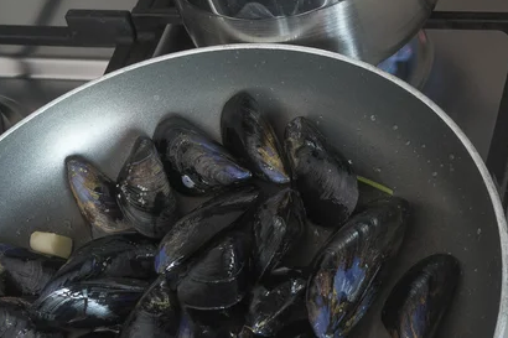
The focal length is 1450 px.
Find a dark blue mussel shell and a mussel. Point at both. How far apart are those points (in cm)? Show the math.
Dark blue mussel shell: at (108, 260), depth: about 77.2 cm
Mussel: at (89, 302), depth: about 75.3 cm
Difference across the image: about 2.0 cm
Depth difference = 77.2 - 75.3 = 1.9 cm
Straight-line distance = sqrt(difference across the image^2 + depth difference^2) = sqrt(2.0^2 + 1.9^2) = 2.8 cm
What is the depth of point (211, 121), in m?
0.831
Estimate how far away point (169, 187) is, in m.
0.795
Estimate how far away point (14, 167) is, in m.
0.802
